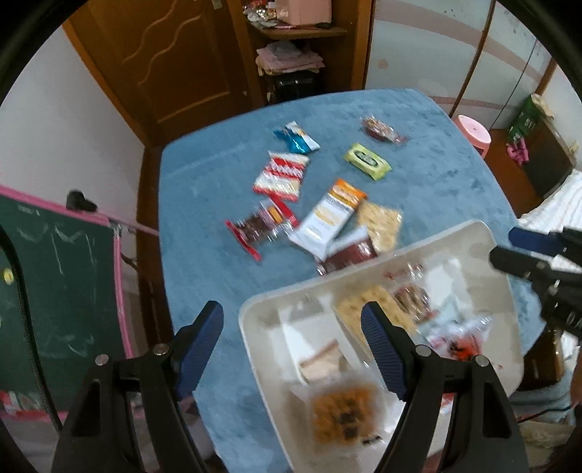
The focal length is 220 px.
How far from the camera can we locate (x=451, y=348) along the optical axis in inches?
7.10

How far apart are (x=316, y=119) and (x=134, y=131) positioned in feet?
4.724

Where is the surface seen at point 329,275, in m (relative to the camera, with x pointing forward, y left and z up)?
(0.208, -0.038, -0.027)

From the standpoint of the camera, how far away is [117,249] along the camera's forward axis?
489mm

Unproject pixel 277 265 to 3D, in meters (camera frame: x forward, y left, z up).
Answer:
(0.297, 0.015, -0.024)

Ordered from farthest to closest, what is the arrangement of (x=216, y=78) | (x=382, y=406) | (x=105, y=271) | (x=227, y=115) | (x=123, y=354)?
(x=227, y=115), (x=216, y=78), (x=105, y=271), (x=123, y=354), (x=382, y=406)

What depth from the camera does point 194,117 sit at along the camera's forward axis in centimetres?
125.5

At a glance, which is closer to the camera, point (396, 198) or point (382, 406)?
point (382, 406)

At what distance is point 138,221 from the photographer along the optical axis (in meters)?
1.070

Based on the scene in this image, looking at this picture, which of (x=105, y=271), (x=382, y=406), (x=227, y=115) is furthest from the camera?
(x=227, y=115)

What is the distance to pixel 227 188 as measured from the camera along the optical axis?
0.343 meters

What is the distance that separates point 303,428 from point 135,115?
1.707 m

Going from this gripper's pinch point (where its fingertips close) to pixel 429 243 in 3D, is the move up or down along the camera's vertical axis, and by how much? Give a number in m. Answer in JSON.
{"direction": "up", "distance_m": 0.039}

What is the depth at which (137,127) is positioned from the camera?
3.628ft

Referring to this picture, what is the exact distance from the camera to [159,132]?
4.079ft

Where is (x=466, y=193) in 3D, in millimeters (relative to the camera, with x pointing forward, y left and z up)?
(305, -323, 99)

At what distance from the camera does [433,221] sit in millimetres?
296

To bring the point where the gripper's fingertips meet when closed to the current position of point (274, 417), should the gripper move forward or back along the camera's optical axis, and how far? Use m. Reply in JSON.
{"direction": "forward", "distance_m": 0.034}

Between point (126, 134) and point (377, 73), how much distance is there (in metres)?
1.460

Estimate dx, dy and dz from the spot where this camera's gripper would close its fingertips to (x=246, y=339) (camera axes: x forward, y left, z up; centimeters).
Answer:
(5.8, 3.9, -4.9)

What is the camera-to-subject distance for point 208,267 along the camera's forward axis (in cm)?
30.4

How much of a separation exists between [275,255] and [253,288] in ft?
0.172

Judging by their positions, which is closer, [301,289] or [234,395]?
[301,289]

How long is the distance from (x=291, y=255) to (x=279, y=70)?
0.974m

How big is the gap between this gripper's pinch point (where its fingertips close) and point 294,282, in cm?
15.8

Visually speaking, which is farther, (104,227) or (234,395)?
(104,227)

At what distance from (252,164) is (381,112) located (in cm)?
29.4
